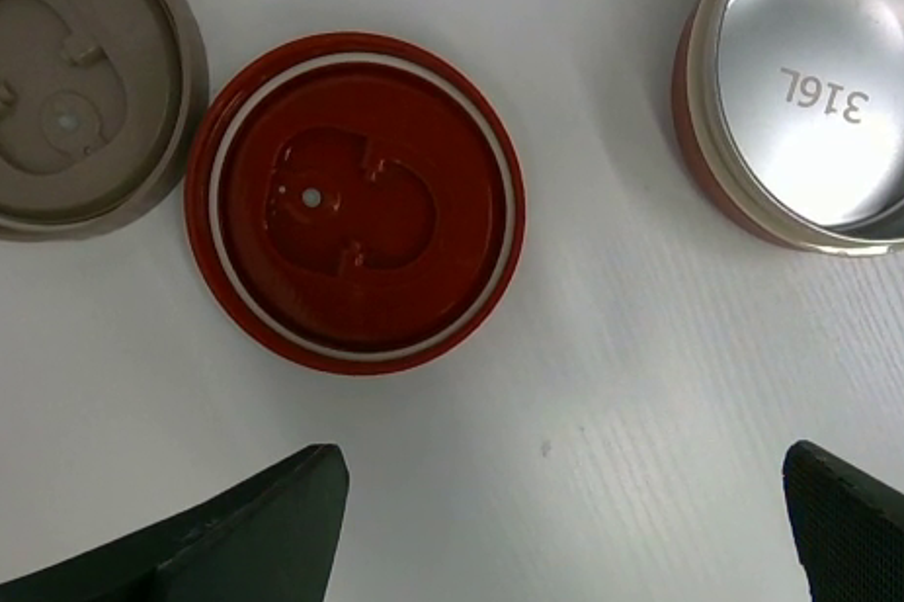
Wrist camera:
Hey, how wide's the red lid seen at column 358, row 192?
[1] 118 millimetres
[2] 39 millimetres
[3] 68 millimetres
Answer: 1
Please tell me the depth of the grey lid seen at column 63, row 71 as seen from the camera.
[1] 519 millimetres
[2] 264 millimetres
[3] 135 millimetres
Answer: 2
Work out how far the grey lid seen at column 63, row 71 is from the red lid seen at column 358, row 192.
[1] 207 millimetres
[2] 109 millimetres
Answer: 2
